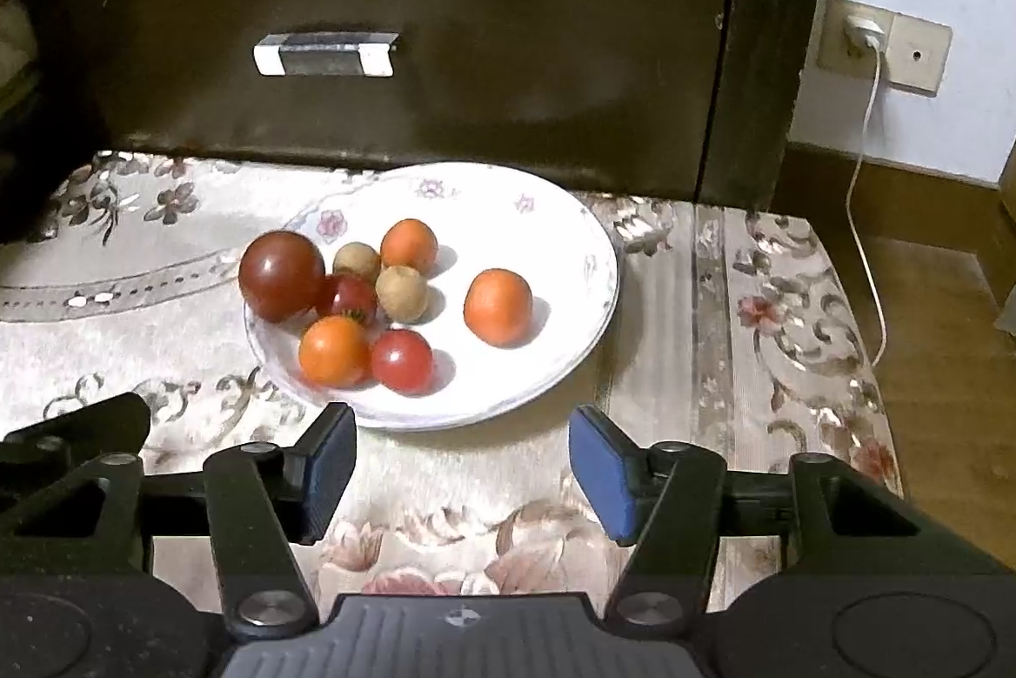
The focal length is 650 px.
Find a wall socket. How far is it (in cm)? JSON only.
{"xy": [919, 43], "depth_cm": 58.6}
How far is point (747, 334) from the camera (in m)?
0.30
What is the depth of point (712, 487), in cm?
8.2
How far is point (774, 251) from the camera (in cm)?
34.1
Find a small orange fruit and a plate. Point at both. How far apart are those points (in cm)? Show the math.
Small orange fruit: at (497, 307), depth ~ 28.1 cm
Plate: at (488, 217), depth ~ 35.7 cm
Difference across the image ~ 4.5 cm
Depth difference = 35.7 - 28.1 = 7.6 cm
Straight-line distance = sqrt(difference across the image**2 + depth difference**2) = sqrt(4.5**2 + 7.6**2) = 8.8 cm
